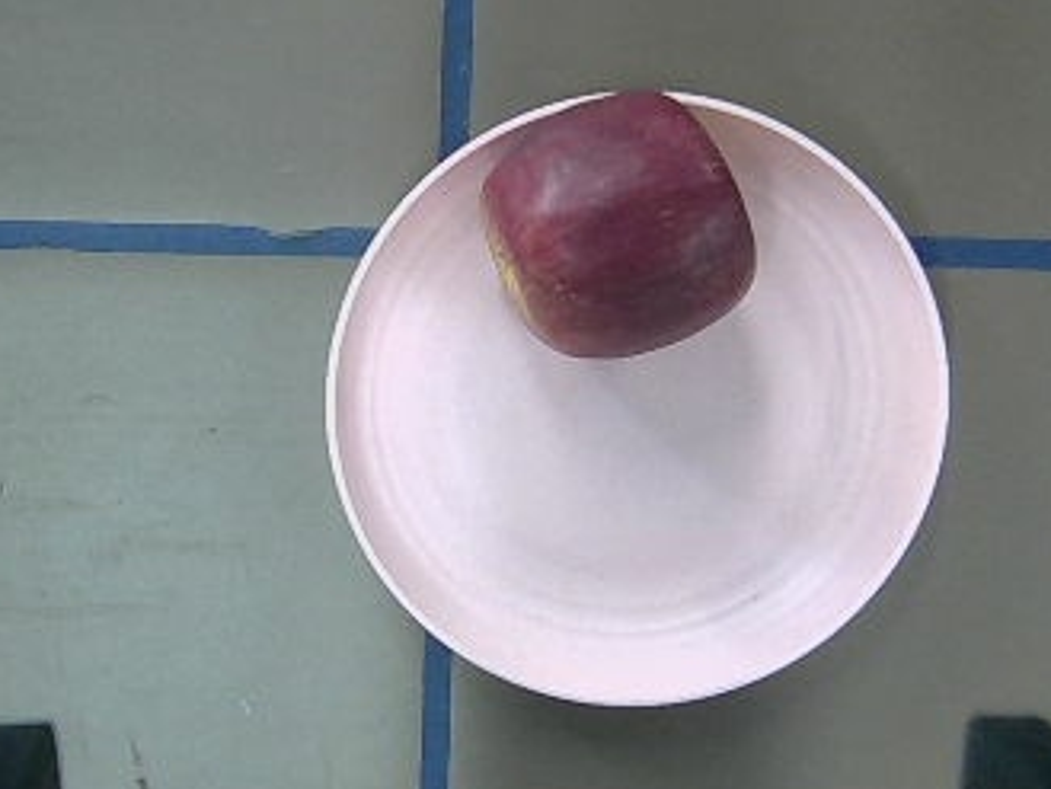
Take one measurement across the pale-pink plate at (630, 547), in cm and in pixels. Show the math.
True span ≈ 19.7 cm
Edge pixels: (327, 399), (947, 399)
Span in pixels = 947 - 327 = 620 px
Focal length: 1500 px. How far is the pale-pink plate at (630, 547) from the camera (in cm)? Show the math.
Depth = focal length · true span / span in pixels = 1500 · 19.7 / 620 = 47.7 cm
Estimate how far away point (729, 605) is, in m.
0.502
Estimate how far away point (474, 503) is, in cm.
50.0
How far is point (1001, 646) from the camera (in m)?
0.512
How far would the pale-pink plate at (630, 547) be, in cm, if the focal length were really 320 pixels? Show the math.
Depth = focal length · true span / span in pixels = 320 · 19.7 / 620 = 10.2 cm
